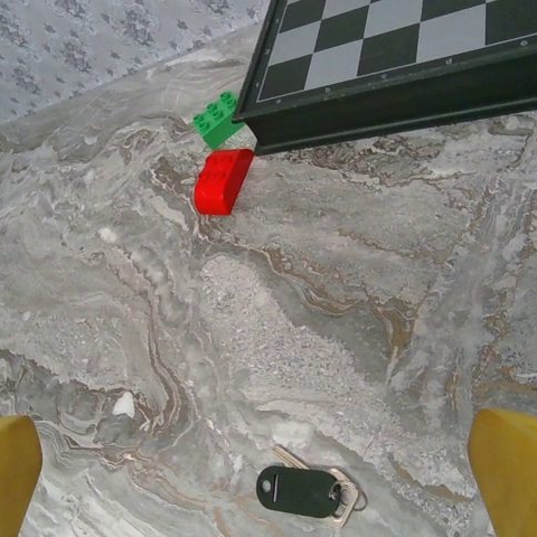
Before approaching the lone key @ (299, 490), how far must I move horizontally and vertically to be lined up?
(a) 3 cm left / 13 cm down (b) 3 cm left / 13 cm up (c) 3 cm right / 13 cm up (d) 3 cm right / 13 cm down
d
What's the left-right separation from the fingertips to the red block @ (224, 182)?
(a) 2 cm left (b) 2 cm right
a
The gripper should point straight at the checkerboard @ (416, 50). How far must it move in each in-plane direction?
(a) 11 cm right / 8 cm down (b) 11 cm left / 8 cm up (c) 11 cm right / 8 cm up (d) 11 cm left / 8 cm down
c
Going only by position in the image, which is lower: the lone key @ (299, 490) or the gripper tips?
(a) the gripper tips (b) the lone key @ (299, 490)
b
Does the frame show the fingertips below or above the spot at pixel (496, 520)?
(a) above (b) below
a
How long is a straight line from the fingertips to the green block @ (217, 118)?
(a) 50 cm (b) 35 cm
b
